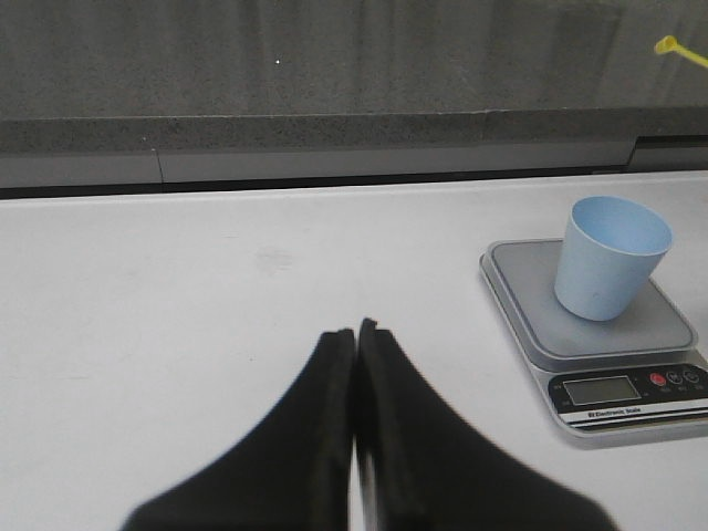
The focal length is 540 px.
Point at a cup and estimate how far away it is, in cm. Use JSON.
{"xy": [591, 273], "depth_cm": 41.8}
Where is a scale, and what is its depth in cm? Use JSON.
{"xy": [623, 381], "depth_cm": 42.4}
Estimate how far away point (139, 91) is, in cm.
61.7
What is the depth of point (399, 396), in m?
0.090
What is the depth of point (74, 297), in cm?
49.4
